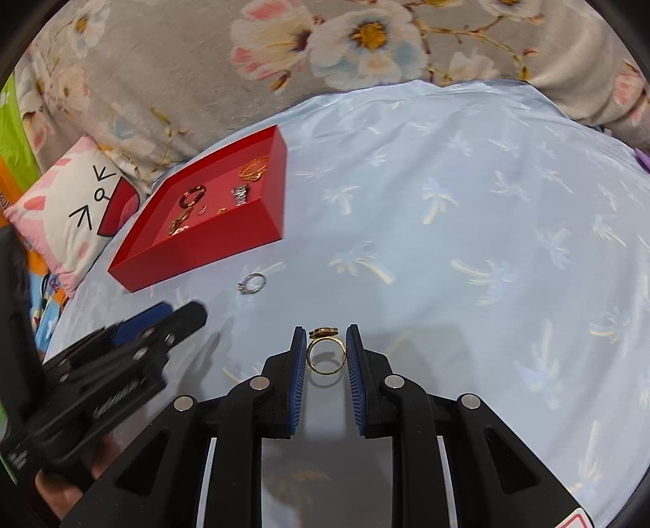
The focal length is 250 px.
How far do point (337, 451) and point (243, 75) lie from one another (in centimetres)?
57.6

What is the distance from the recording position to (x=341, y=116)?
35.4 cm

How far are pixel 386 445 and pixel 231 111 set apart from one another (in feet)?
1.97

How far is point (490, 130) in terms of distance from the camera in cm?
24.3

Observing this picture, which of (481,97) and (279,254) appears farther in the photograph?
(481,97)

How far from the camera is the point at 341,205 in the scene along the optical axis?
0.24 metres

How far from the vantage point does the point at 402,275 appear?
0.564 ft

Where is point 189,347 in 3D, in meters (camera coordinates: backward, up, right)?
(-0.184, -0.062, -0.116)

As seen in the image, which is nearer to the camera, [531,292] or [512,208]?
[531,292]

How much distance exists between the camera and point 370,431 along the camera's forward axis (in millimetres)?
65

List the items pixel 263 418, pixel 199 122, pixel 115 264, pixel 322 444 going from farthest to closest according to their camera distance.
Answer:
pixel 199 122 → pixel 115 264 → pixel 322 444 → pixel 263 418

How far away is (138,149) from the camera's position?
1.530 feet

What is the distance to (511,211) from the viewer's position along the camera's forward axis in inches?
6.86

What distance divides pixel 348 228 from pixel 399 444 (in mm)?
186

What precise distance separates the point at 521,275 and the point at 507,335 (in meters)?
0.05

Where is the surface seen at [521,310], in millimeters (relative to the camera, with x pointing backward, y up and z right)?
(-125, -24, 125)

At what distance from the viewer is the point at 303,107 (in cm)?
42.0

